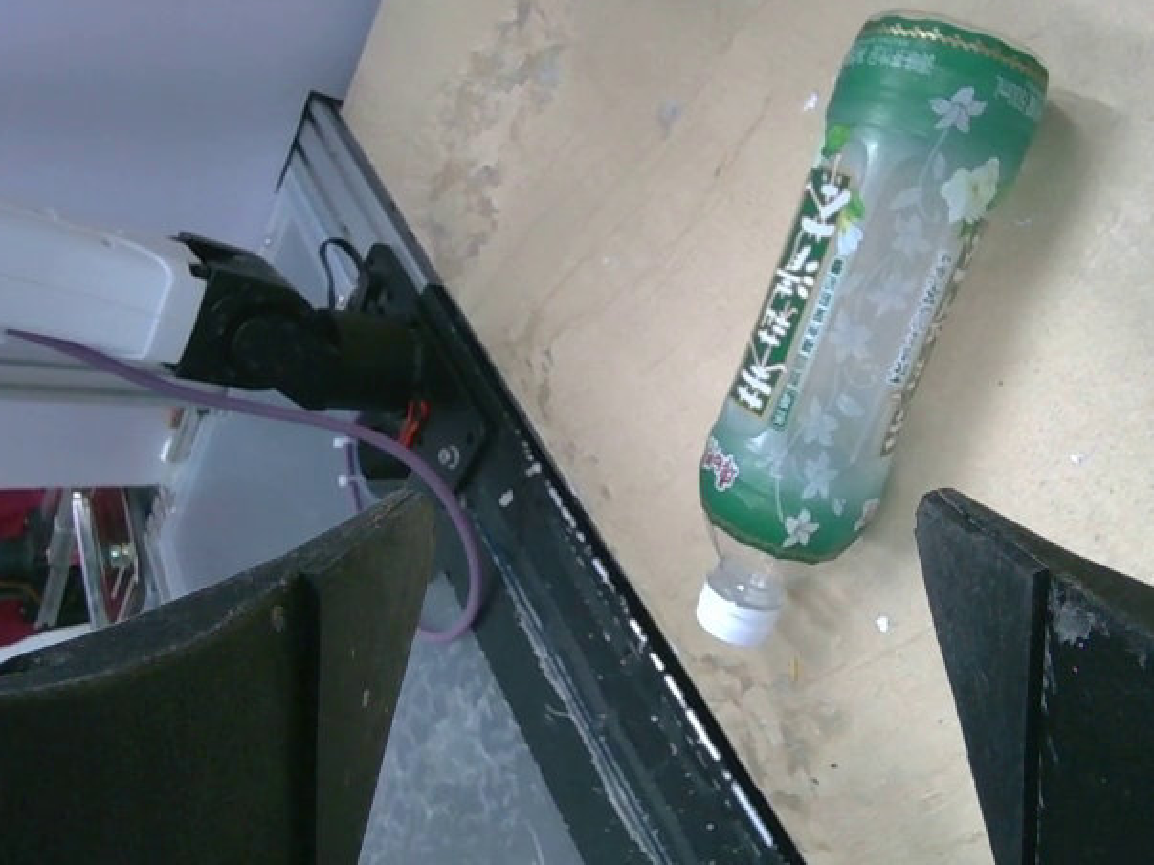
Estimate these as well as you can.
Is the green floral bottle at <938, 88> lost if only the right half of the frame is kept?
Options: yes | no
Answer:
no
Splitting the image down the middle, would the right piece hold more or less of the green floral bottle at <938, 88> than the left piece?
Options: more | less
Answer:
more
